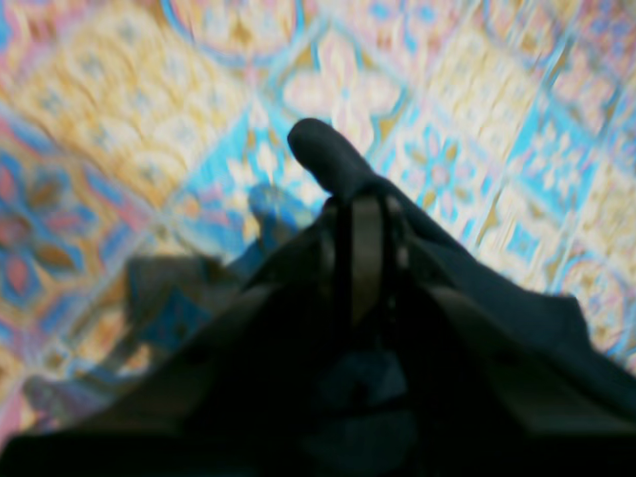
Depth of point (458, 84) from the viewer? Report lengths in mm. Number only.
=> 278
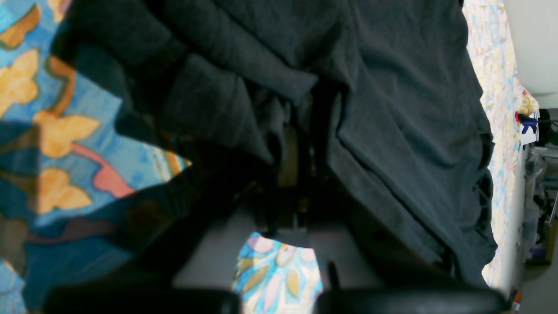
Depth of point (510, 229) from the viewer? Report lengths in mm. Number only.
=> 708
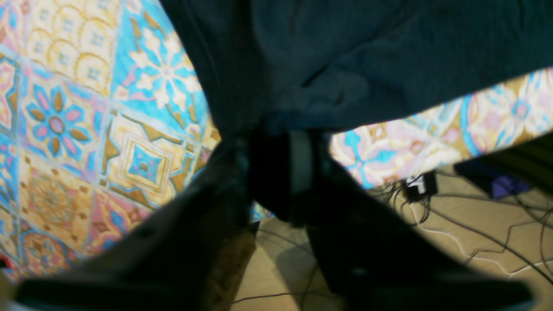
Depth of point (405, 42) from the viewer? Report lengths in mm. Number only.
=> 157
